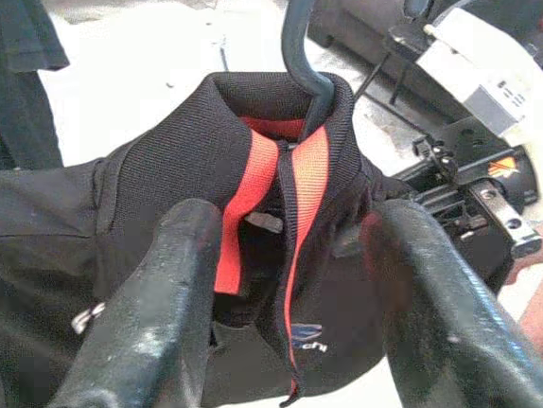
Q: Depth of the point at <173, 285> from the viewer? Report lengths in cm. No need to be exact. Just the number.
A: 6
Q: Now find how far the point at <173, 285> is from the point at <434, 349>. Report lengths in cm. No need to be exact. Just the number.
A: 4
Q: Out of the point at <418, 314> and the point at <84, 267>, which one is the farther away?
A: point at <84, 267>
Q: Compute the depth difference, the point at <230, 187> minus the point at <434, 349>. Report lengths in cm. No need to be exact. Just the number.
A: 6
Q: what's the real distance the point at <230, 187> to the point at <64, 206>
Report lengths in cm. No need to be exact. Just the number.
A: 8
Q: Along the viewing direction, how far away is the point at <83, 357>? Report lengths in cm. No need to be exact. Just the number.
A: 5
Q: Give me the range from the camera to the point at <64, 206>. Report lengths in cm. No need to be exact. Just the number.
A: 16
